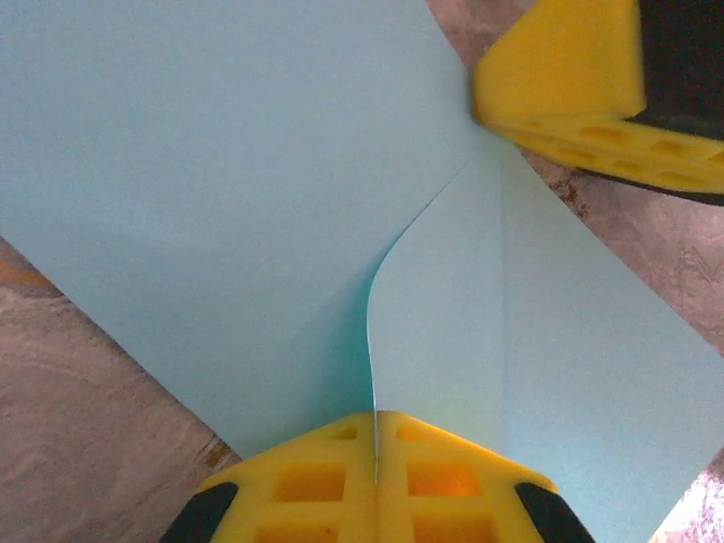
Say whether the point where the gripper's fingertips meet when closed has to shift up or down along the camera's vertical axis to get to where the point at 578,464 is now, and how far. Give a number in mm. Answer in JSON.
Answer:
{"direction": "down", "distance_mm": 20}

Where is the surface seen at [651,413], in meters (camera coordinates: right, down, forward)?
(0.092, 0.046, 0.143)

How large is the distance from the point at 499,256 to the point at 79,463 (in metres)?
0.10

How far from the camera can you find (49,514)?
2.71 inches

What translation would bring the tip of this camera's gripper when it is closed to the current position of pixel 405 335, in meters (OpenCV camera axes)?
(0.007, -0.021, 0.007)

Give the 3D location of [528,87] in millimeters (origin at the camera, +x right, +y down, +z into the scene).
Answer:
(35, -40, 94)

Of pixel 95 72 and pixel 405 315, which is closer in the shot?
pixel 95 72

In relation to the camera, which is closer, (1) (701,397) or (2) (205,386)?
(2) (205,386)

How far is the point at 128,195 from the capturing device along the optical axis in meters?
0.07

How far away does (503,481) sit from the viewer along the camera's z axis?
0.06 m

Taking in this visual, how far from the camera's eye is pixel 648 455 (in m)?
0.14

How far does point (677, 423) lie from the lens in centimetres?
15.0

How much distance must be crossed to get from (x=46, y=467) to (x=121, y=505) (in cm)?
1.3

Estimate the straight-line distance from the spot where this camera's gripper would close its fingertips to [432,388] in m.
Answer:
0.02

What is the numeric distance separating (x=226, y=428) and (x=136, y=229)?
0.04 meters

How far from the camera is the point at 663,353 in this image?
147 mm

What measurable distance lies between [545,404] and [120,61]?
12.5 centimetres

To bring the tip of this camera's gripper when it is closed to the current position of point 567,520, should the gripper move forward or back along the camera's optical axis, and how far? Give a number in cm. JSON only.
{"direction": "back", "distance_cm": 3.8}

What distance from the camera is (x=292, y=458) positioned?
7.1 cm

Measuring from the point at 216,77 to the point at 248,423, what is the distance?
2.58 inches

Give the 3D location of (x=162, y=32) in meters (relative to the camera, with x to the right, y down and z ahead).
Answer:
(-0.037, -0.043, 0.079)

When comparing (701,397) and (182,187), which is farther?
(701,397)

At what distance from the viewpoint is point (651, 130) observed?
82mm

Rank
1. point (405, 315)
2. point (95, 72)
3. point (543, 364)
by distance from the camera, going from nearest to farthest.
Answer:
point (95, 72) < point (405, 315) < point (543, 364)

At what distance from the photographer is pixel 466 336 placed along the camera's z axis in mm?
108

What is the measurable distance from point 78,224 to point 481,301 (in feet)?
0.28

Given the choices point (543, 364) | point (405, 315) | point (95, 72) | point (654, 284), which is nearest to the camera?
point (95, 72)
